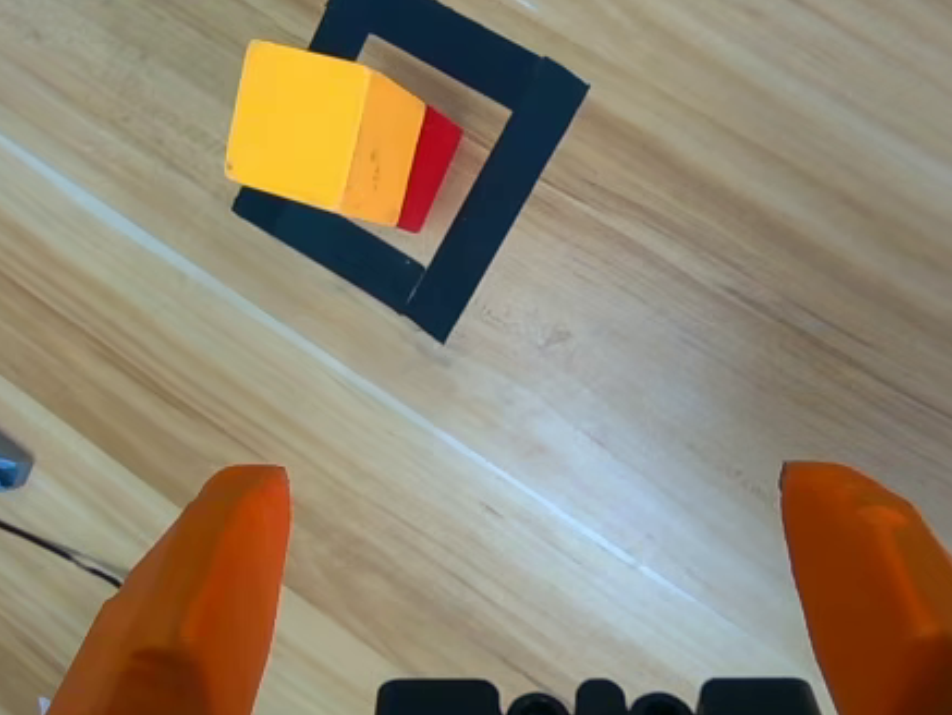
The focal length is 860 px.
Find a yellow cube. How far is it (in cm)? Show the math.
Pixel: (325, 131)
Endpoints: (236, 110), (412, 154)
Span in the image = √((412 − 236)² + (154 − 110)²) = 181 px
Real span ≈ 5.1 cm
Distance from the camera = focal length × real span / span in the image = 860 × 5.1 / 181 = 24.2 cm
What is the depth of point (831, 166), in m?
0.27
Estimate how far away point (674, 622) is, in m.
0.30
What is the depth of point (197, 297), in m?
0.34
